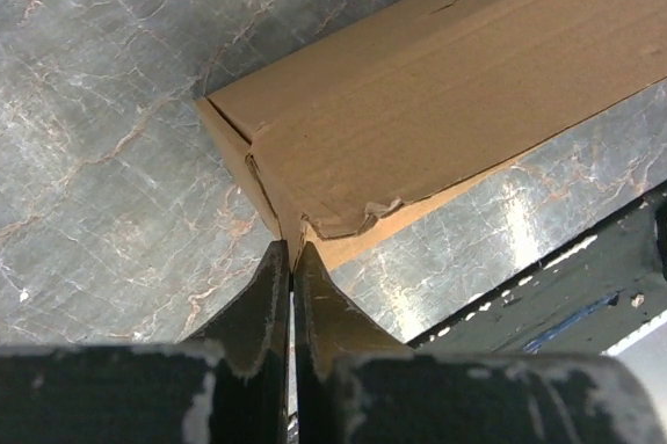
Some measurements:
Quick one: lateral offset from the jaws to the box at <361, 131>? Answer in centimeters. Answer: right 2.0
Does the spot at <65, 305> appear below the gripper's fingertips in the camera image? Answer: yes
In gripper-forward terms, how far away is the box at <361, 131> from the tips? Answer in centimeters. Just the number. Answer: 2.5
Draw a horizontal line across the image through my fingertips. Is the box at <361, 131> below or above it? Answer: above
